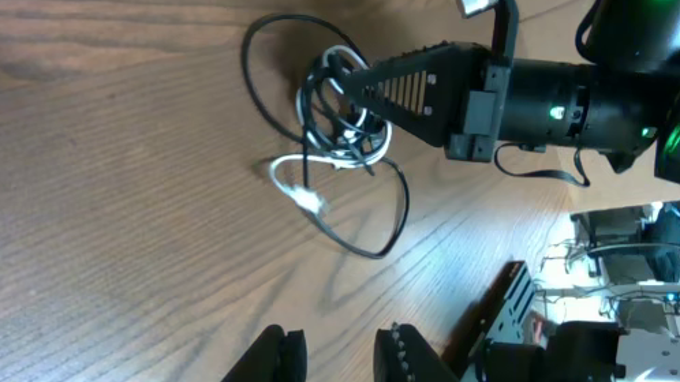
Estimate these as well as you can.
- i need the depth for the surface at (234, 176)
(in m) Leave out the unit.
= 0.331
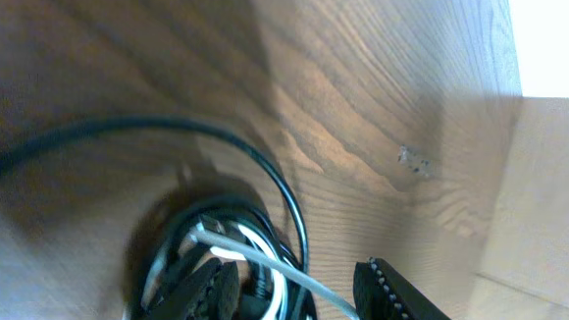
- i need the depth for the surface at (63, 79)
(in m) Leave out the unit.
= 0.096
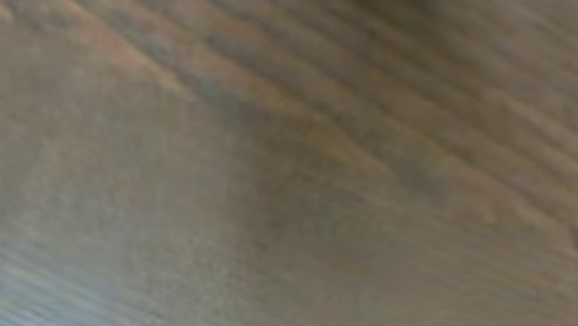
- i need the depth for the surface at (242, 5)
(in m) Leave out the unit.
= 0.279
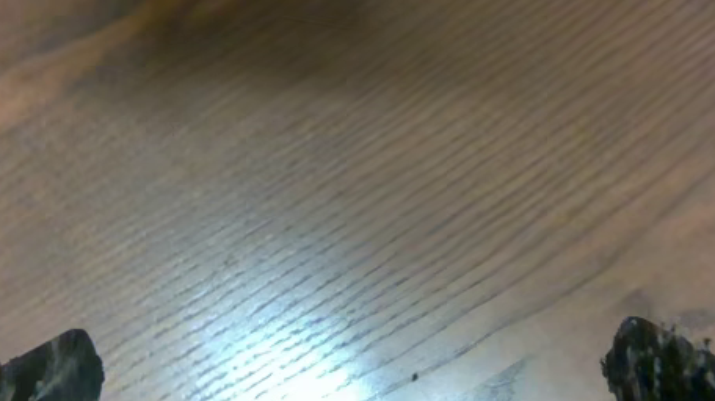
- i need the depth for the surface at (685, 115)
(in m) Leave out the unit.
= 0.208
